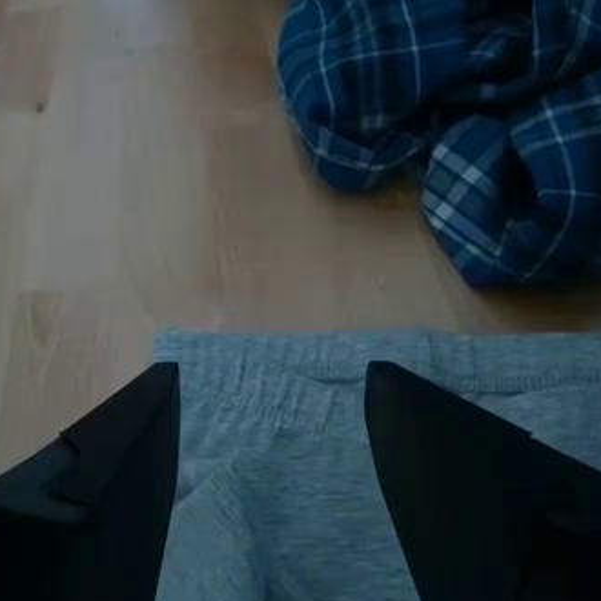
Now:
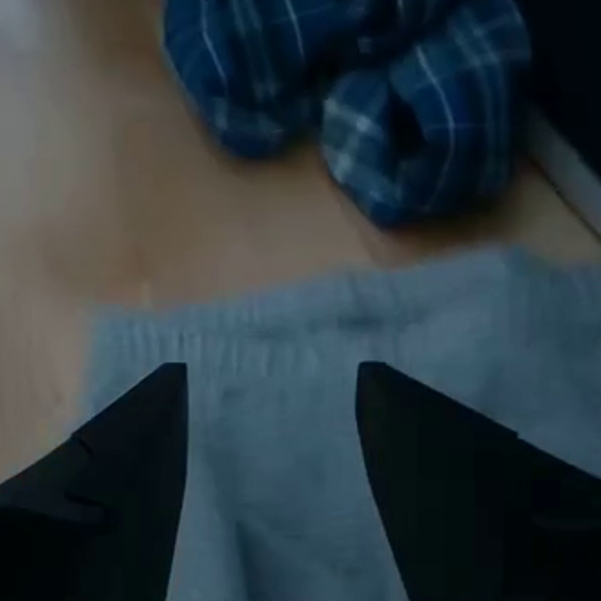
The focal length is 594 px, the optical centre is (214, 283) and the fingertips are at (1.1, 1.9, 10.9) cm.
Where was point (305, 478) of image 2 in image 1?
[349, 537]
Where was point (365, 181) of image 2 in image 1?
[463, 234]
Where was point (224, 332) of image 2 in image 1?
[288, 368]
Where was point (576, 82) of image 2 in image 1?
out of view
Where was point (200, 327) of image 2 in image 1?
[264, 358]
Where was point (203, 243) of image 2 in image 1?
[282, 271]
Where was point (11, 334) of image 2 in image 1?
[77, 331]
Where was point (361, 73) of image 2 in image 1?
[479, 121]
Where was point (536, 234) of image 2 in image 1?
out of view
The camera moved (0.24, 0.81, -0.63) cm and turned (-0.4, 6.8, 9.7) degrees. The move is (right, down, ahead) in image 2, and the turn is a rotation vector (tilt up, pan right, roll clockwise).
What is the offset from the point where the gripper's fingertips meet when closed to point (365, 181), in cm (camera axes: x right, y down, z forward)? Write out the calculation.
Match in image 1: (463, 234)
Lens distortion: small
With the camera's turn undone = (463, 234) rotated by (0.4, -6.8, -9.7) degrees = (373, 198)
Parallax in y = 198 - 181 = 17 px
Pixels from centre = 198 - 283 = -85 px
Depth = (focal length × move down - pixels from centre × move ahead) / parallax = (594 × 0.81 - (-85) × (-0.63)) / 17 = (481.14 - 53.55) / 17 = 427.59 / 17 = 25.2 cm
Right of the camera = (x - centre x) × depth / focal length = (365 - 214) × 25.2 / 594 = 6.4 cm
Down from the camera = (y - centre y) × depth / focal length = (181 - 283) × 25.2 / 594 = -4.3 cm
Offset = (right, down, depth) - fingertips = (6.4, -4.3, 25.2) - (1.1, 1.9, 10.9) = (5.3, -6.2, 14.3) cm
Would the fingertips close on that exact spot? no
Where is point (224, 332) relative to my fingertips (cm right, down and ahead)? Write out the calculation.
Match in image 1: (288, 368)
Lens distortion: small
With the camera's turn undone = (288, 368) rotated by (0.4, -6.8, -9.7) degrees = (230, 355)
Parallax in y = 355 - 332 = 23 px
Pixels from centre = 355 - 283 = 72 px
Depth = (focal length × move down - pixels from centre × move ahead) / parallax = (594 × 0.81 - 72 × (-0.63)) / 23 = (481.14 - (-45.36)) / 23 = 526.5 / 23 = 22.9 cm
Right of the camera = (x - centre x) × depth / focal length = (224 - 214) × 22.9 / 594 = 0.4 cm
Down from the camera = (y - centre y) × depth / focal length = (332 - 283) × 22.9 / 594 = 1.9 cm
Offset = (right, down, depth) - fingertips = (0.4, 1.9, 22.9) - (1.1, 1.9, 10.9) = (-0.7, 0.0, 12.0) cm
Would the fingertips close on that exact spot? no
